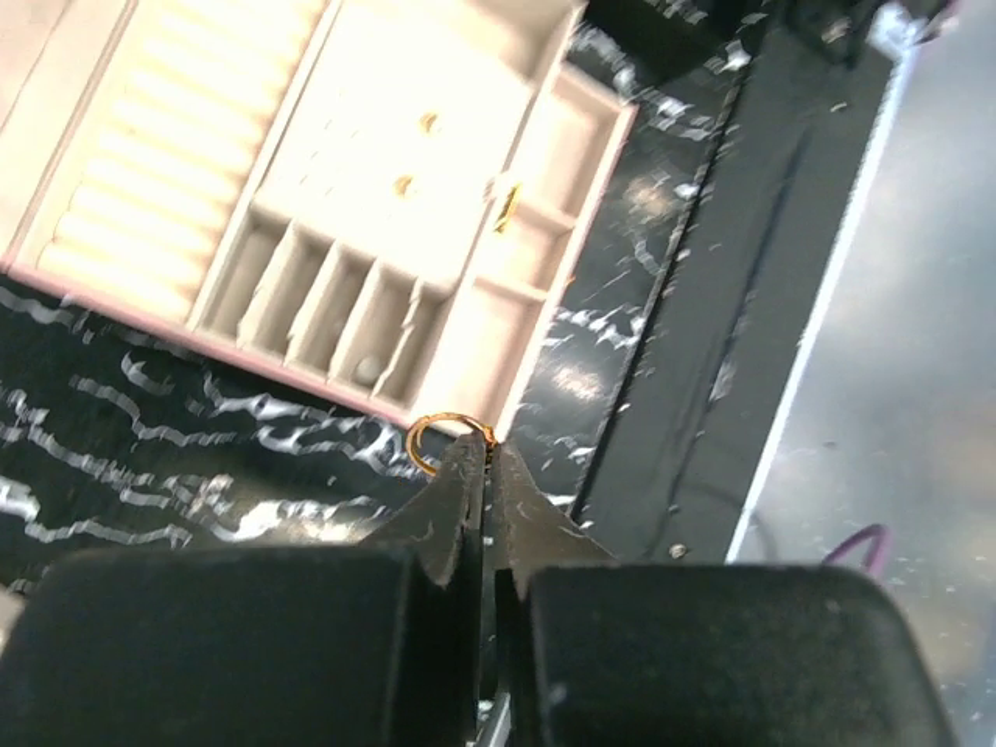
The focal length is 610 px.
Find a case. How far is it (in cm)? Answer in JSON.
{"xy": [340, 195], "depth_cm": 27.1}
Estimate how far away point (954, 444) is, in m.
0.504
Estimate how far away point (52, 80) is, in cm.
23.2
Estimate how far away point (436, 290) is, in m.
0.285
